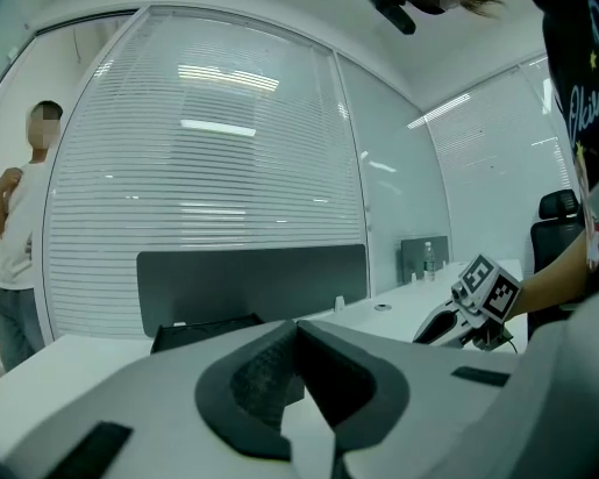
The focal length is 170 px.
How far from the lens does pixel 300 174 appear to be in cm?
64.3

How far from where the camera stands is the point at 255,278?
0.51m

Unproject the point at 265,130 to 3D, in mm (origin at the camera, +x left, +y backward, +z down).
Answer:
(127, -591, -413)

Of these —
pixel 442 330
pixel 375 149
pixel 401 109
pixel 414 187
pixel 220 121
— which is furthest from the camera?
pixel 401 109

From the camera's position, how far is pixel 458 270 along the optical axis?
3.333ft

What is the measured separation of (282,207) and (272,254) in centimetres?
17.0

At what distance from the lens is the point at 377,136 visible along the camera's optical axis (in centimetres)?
91.0

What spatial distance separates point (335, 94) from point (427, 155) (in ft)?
3.43

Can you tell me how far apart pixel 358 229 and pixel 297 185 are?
34.2 centimetres

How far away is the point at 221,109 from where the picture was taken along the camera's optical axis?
0.52 metres

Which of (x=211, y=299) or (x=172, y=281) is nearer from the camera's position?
(x=172, y=281)

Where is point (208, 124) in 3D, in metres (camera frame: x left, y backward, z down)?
(0.313, -0.495, -0.394)

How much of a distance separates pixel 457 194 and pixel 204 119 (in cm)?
195.3

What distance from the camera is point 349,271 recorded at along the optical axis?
0.67m

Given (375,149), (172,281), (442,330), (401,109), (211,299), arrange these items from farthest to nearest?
(401,109) > (375,149) > (211,299) > (172,281) > (442,330)

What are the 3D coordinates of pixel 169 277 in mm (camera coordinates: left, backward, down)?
(341, -395, 103)

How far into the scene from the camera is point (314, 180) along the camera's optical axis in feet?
2.20

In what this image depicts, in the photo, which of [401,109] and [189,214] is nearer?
[189,214]

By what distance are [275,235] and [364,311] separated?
16.92 inches

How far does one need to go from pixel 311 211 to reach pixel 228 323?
462mm

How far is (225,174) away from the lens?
20.33 inches

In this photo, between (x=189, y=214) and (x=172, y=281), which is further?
(x=189, y=214)

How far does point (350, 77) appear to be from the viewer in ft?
2.90
